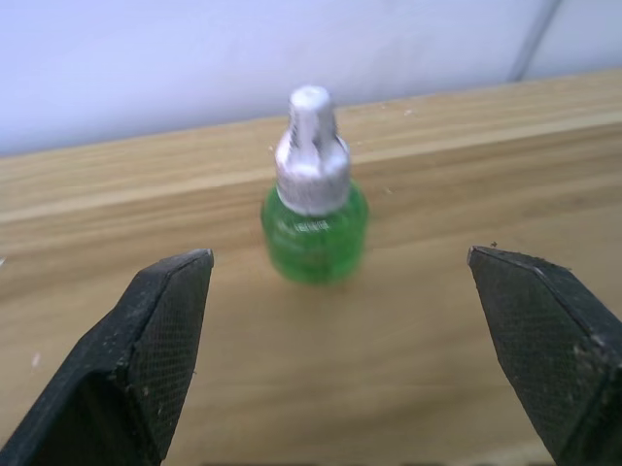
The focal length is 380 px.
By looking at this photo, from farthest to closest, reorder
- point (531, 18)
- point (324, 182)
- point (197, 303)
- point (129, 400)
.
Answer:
point (531, 18) → point (324, 182) → point (197, 303) → point (129, 400)

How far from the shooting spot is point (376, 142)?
21.0cm

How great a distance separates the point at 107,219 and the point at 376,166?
13.4cm

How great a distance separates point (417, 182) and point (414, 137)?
3.5 centimetres

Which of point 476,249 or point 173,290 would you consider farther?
point 476,249

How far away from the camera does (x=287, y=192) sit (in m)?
0.13

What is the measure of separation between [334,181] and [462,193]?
3.56 inches

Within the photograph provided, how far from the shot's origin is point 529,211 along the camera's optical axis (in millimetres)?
175

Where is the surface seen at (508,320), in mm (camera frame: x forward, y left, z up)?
(83, -44, -20)

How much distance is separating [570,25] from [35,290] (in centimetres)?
37.2

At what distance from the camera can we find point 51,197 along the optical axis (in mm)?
195

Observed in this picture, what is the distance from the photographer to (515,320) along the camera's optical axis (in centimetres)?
8.0

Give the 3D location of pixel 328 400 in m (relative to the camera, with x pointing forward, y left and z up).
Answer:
(0.119, -0.007, -0.054)

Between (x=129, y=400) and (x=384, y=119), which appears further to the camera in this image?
(x=384, y=119)

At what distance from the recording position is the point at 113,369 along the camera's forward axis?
0.06m

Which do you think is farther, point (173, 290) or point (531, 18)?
point (531, 18)

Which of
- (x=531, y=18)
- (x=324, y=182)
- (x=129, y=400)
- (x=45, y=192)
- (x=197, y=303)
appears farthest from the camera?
(x=531, y=18)

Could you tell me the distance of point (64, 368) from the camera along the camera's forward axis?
0.06 m

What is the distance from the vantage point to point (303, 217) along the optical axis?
0.13 metres

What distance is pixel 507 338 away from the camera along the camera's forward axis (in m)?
0.08

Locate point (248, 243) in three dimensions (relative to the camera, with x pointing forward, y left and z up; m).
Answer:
(0.170, 0.026, -0.007)

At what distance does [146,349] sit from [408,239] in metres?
0.12

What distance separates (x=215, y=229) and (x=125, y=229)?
1.67 inches
